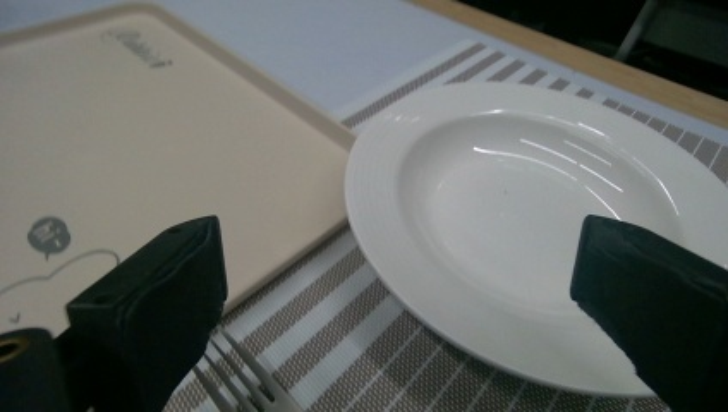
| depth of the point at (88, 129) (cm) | 27.4 |
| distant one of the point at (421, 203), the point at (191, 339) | point at (421, 203) |
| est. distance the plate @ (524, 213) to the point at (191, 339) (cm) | 20.6 |
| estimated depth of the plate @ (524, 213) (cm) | 22.9 |
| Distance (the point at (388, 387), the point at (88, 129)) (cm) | 27.7 |
